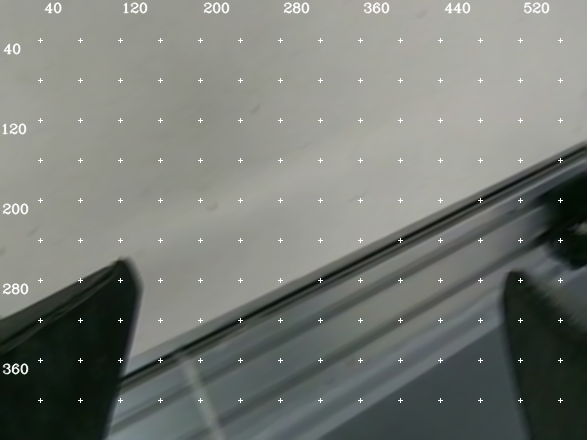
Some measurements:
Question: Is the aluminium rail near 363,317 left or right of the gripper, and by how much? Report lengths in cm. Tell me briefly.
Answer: 1.7 centimeters to the right.

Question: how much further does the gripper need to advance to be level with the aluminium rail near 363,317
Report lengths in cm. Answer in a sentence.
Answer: The aluminium rail near 363,317 is 13.6 centimeters ahead.

